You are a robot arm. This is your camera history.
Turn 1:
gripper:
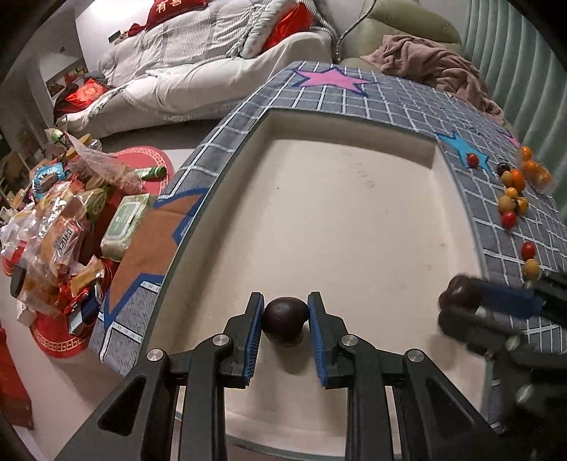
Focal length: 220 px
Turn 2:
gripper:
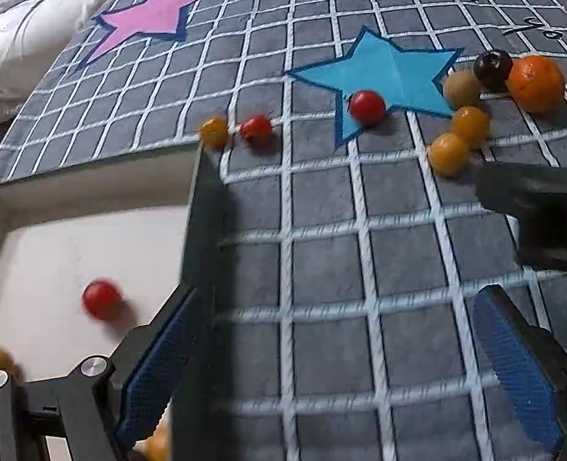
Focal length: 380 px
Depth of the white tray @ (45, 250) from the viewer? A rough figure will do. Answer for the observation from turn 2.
I'd estimate 0.23 m.
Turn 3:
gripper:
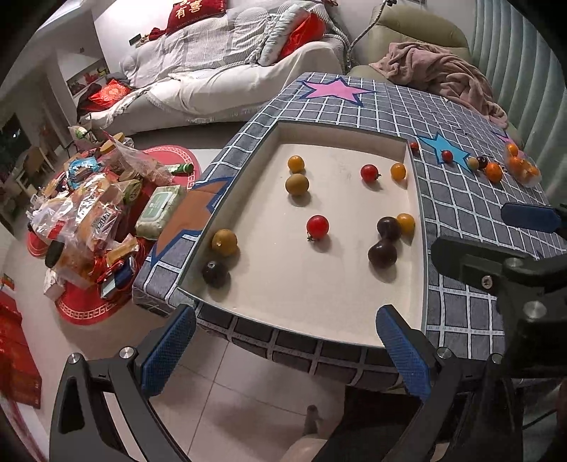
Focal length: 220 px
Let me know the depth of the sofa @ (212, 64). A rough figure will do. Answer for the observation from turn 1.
0.84 m or so.
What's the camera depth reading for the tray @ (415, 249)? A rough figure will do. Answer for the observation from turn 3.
Its depth is about 0.20 m.
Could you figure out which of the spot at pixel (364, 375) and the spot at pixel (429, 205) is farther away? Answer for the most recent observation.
the spot at pixel (429, 205)
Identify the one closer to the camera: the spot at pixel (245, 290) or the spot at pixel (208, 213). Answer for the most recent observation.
The spot at pixel (245, 290) is closer.
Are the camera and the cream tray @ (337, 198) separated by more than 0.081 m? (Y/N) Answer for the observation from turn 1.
Y
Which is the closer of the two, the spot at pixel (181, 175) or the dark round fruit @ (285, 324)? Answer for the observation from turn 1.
It looks like the dark round fruit @ (285, 324) is nearer.
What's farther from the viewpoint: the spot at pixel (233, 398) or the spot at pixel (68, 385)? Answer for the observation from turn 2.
the spot at pixel (233, 398)
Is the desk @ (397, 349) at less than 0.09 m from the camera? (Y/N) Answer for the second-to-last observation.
N
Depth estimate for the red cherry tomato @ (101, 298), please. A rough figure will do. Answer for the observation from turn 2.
Looks like 0.18 m.
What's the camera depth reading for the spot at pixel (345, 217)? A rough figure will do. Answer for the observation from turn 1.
Estimated at 0.17 m.
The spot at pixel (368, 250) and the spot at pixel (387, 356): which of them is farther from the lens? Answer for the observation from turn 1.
The spot at pixel (368, 250) lies farther out.
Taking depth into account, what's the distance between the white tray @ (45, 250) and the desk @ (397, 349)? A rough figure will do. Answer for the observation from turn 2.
roughly 0.23 m
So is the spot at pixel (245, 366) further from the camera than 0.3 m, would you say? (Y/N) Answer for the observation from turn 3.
Y
